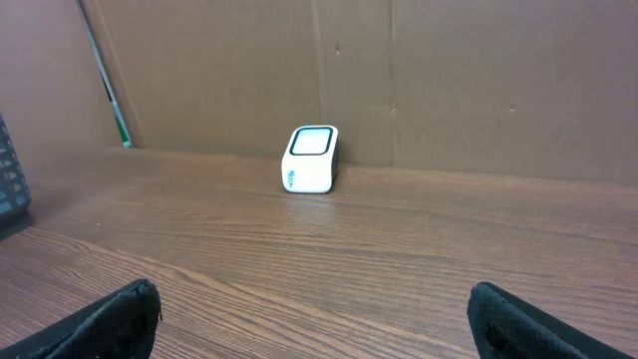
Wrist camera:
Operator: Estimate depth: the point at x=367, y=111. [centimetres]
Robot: About 62 centimetres.
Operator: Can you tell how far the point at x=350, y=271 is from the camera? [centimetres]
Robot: Its depth is about 38 centimetres.
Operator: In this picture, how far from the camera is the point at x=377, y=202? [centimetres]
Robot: 52 centimetres.
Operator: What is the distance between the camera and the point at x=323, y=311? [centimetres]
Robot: Around 33 centimetres.
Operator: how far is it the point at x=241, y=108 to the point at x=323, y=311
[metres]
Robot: Estimated: 0.55 metres.
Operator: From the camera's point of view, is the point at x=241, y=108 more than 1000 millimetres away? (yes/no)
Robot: no
